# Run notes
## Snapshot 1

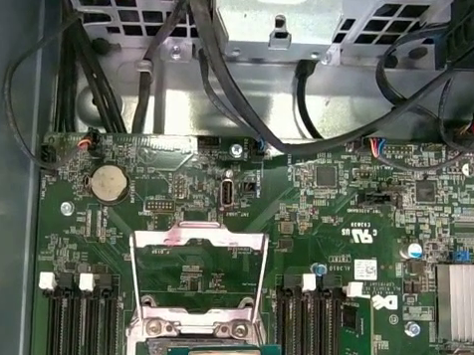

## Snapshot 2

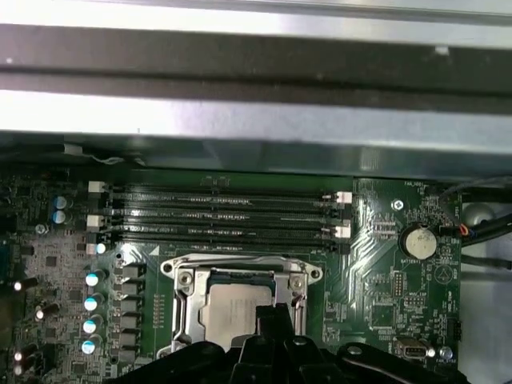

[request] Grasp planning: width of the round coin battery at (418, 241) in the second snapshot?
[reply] approximately 2.4cm
